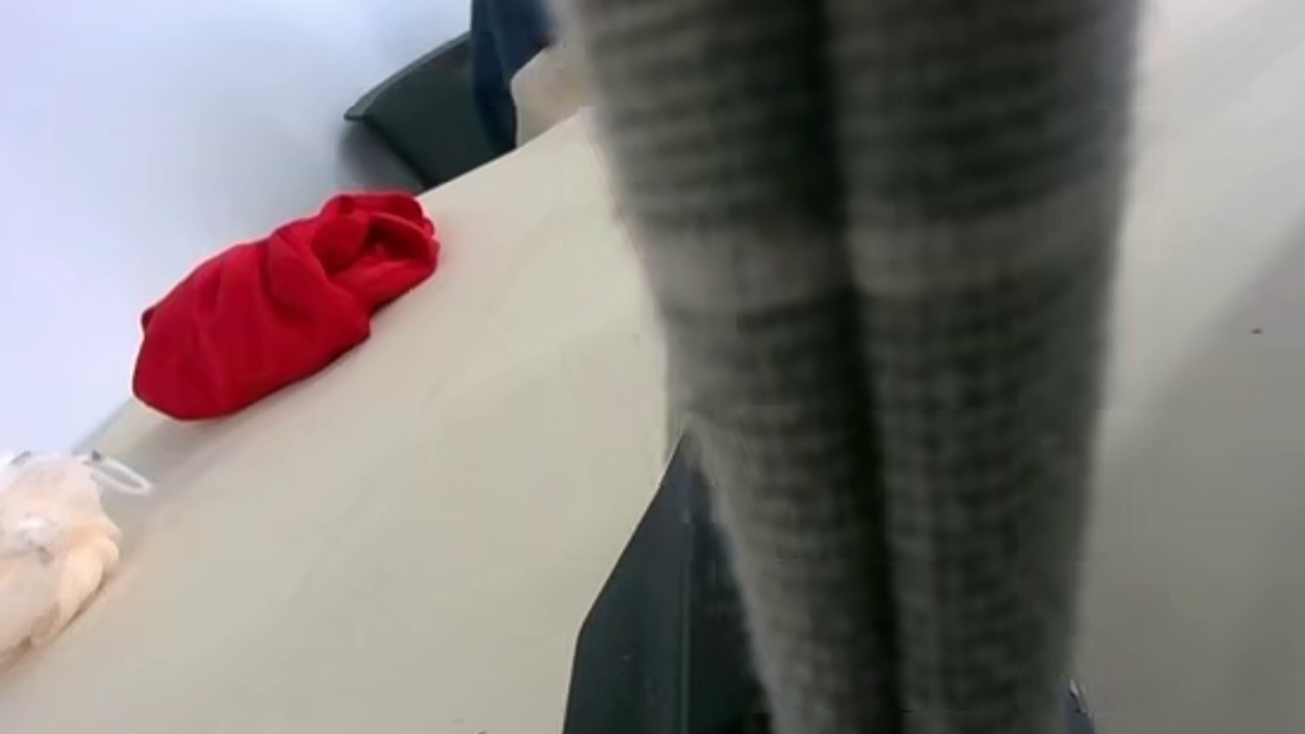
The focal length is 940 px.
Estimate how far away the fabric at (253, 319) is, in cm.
50.5
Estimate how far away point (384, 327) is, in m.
0.514
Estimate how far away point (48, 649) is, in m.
0.365
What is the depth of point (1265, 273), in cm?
19.4
